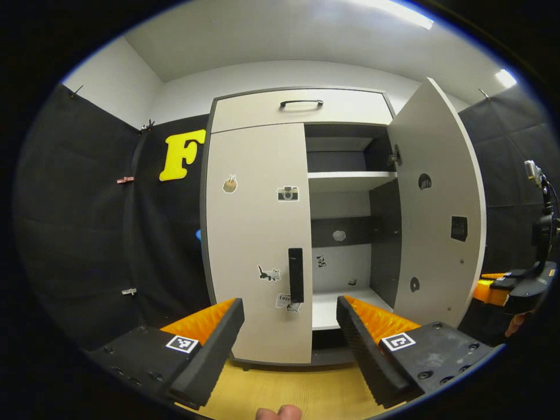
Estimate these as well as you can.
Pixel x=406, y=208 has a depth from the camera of 0.366 metres.
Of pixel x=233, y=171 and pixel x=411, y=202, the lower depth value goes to pixel x=411, y=202.
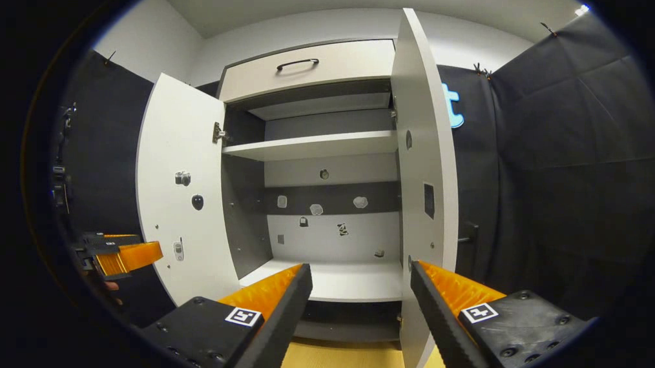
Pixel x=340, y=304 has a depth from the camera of 0.706 metres.
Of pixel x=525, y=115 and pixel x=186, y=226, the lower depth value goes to pixel x=186, y=226.
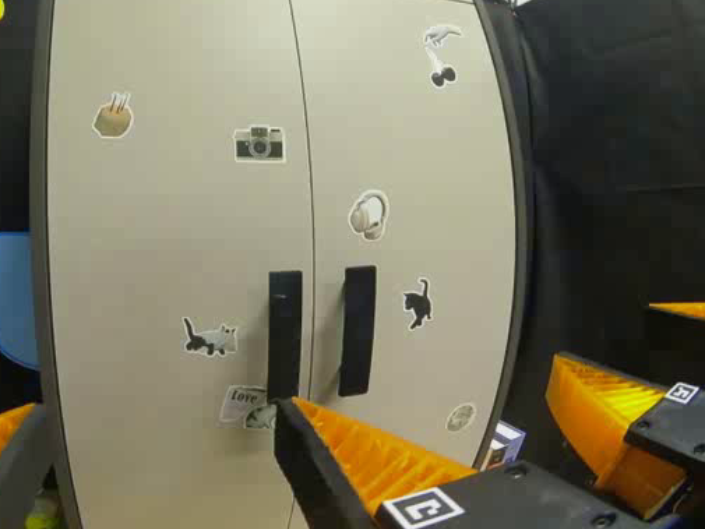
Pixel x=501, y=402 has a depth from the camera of 0.561 metres.
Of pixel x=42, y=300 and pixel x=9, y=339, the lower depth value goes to pixel x=42, y=300.
